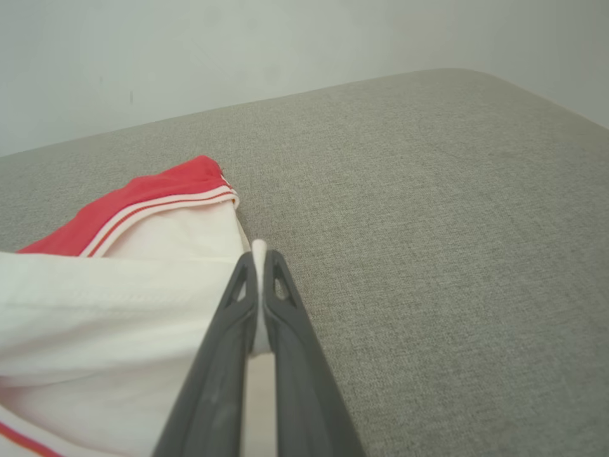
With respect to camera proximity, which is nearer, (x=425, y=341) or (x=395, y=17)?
(x=425, y=341)

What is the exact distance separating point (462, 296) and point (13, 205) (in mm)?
325

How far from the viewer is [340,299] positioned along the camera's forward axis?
148mm

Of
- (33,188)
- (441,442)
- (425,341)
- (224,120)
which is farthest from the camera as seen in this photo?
(224,120)

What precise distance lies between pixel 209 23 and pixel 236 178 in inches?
14.13

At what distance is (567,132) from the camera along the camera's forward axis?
0.26m

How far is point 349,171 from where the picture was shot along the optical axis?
22.4 cm

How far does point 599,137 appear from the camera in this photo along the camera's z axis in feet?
0.82

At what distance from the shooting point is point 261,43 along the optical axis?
1.598ft

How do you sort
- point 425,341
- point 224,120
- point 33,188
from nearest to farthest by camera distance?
point 425,341
point 33,188
point 224,120

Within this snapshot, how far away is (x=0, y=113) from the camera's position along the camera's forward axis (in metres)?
0.45

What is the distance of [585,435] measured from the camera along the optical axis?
10.7 cm

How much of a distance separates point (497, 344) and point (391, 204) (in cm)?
9.2

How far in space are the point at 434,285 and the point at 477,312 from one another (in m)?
0.02

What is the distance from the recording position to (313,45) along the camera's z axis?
50.4 cm

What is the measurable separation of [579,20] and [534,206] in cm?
59.8

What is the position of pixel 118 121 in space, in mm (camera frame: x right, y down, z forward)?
(-309, -180, 503)

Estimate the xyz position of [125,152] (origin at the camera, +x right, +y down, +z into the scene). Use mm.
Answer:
(-171, -74, 288)

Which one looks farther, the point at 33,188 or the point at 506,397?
the point at 33,188

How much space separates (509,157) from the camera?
22.9cm

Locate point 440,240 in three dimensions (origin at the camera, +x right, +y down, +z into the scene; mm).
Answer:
(71, 7, 172)

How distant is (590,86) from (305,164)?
71.0cm

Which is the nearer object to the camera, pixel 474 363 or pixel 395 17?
pixel 474 363
